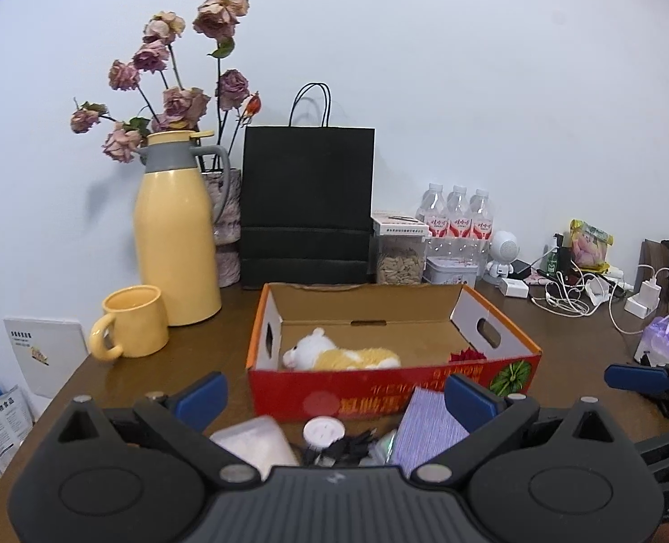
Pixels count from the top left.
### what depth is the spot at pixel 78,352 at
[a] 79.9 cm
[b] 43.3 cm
a

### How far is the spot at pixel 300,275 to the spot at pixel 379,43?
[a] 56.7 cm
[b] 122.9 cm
a

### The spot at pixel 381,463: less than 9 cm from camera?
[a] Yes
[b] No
b

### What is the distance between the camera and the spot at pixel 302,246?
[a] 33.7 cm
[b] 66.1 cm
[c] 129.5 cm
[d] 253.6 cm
b

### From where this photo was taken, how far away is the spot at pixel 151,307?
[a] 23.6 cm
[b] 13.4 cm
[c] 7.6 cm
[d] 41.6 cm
d

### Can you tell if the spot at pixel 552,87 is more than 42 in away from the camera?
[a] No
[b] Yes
a

